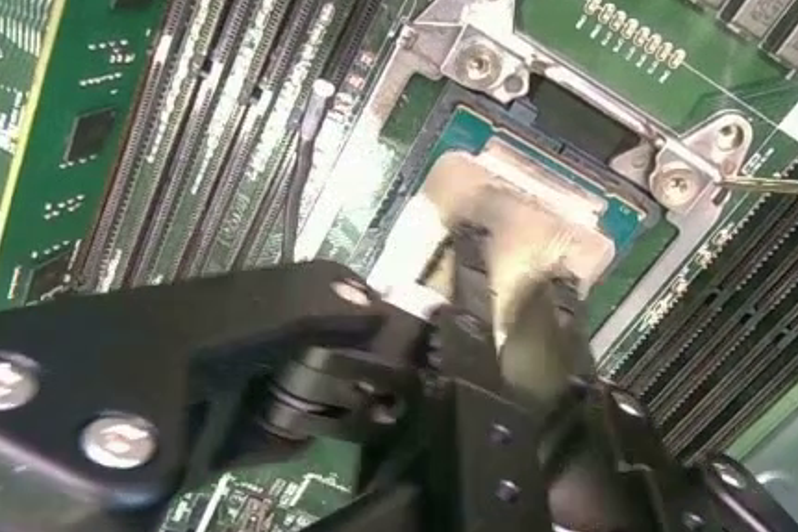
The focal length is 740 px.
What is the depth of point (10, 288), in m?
0.14
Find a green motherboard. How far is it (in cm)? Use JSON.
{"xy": [91, 71], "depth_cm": 12.2}
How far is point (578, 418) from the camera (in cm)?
11.7
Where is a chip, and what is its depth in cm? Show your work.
Pixel: (91, 130)
Opposite edges: (79, 161), (100, 109)
Size in pixels = √((100 − 79)² + (161 − 109)²) = 56 px
Actual size ≈ 1.1 cm
Depth = focal length × actual size / size in pixels = 740 × 1.1 / 56 = 14.5 cm
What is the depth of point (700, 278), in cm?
16.5
